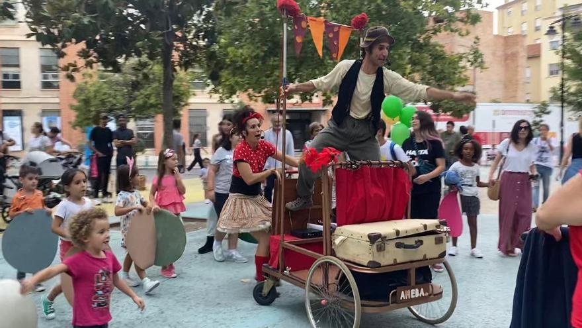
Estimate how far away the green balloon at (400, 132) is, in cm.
760.5
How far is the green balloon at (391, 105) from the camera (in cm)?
718.0
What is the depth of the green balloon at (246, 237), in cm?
607.0
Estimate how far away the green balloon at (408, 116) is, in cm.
756.6
